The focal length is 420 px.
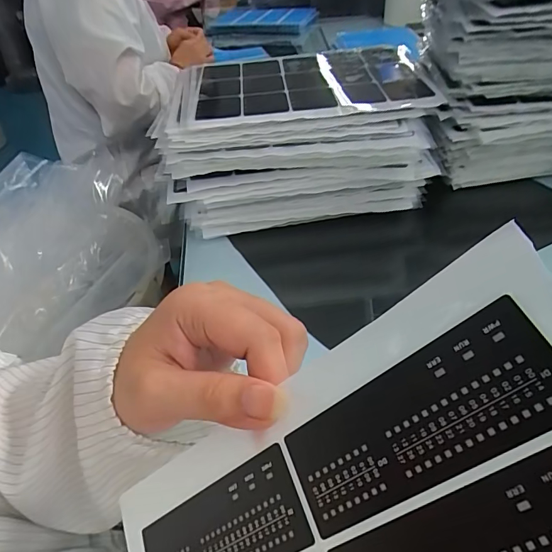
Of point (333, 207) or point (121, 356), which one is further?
point (333, 207)

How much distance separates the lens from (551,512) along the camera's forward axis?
105 millimetres

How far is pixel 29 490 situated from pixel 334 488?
0.19 meters

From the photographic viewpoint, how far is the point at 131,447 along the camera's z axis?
20.3cm

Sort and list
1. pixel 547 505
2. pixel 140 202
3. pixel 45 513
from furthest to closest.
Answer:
1. pixel 140 202
2. pixel 45 513
3. pixel 547 505

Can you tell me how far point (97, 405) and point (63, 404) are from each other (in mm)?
42

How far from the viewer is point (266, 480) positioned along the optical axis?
162 mm

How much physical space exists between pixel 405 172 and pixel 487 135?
10.3 centimetres

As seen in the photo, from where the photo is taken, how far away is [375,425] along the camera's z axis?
0.14 meters

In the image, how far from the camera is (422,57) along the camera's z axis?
22.95 inches

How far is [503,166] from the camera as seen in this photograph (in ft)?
1.75

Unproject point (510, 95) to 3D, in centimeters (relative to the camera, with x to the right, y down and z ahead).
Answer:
(26.6, -20.5, 47.7)

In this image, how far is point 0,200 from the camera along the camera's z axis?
0.64 metres

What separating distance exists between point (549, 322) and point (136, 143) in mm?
913

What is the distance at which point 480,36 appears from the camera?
41.3 centimetres

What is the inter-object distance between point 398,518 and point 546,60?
48.9 centimetres

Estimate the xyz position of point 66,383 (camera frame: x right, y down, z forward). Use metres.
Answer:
(-0.110, 0.057, 0.221)

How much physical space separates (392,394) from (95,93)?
858 mm

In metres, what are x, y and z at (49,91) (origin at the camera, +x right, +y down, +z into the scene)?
(-0.471, -0.384, 0.873)

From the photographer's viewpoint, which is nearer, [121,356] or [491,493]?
[491,493]

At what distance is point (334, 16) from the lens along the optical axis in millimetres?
1111

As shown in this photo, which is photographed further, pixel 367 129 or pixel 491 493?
pixel 367 129

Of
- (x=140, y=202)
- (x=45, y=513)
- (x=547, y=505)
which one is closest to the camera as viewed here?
(x=547, y=505)
